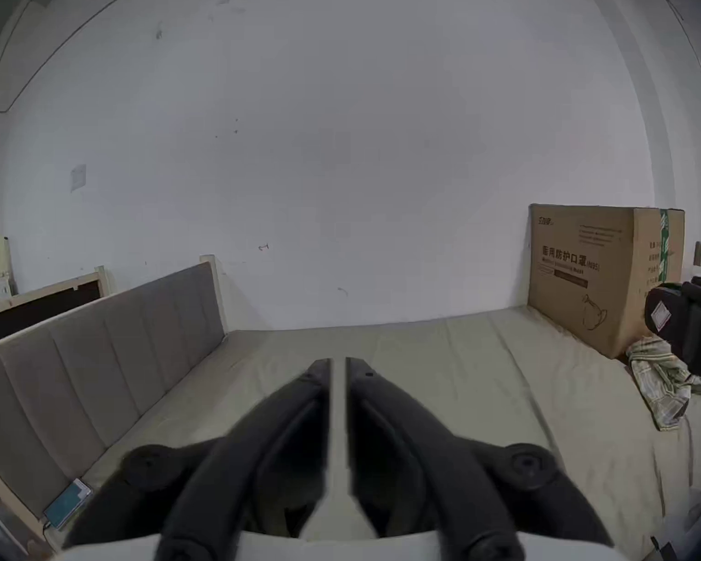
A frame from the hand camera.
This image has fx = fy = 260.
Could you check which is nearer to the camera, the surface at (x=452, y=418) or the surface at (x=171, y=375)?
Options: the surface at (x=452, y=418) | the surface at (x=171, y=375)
the surface at (x=452, y=418)
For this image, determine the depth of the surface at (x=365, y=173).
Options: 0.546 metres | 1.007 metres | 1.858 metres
1.007 metres
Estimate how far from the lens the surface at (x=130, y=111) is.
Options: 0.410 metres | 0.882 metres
0.882 metres
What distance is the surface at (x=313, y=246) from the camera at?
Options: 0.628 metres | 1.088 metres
1.088 metres
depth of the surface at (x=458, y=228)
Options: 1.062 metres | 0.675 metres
1.062 metres
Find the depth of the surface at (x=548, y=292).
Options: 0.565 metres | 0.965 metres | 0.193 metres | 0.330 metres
0.965 metres
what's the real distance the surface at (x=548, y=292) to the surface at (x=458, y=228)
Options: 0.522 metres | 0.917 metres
0.522 metres
